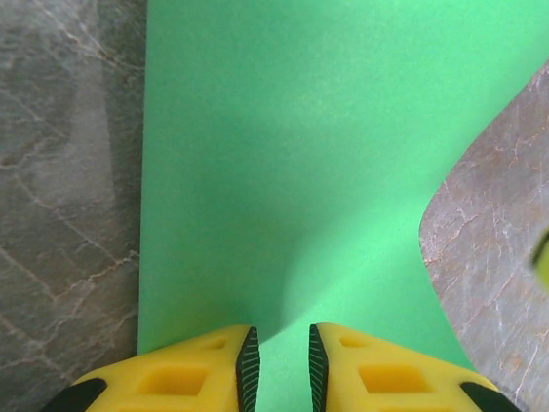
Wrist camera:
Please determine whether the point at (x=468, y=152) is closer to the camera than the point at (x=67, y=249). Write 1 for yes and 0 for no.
0
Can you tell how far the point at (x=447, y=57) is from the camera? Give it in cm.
10.1cm
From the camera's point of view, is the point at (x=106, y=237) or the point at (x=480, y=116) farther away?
The point at (x=480, y=116)
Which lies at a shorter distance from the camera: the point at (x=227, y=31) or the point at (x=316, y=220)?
The point at (x=227, y=31)
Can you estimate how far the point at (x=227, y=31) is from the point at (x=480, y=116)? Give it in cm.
10.0cm
